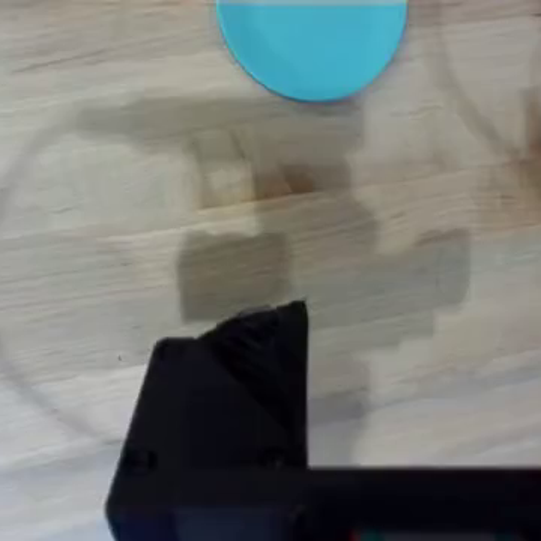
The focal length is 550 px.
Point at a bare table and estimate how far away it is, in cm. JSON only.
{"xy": [11, 179], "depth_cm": 31.7}
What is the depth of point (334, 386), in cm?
37.5
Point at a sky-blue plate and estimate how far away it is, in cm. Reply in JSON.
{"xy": [313, 44], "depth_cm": 32.8}
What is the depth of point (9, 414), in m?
0.340
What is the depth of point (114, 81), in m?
0.318
